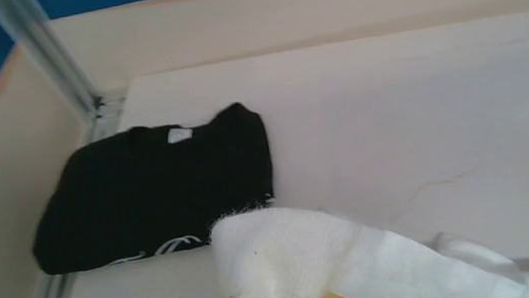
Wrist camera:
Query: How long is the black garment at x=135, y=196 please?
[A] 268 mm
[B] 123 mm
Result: A
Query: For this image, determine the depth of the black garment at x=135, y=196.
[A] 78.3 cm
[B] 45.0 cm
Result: B
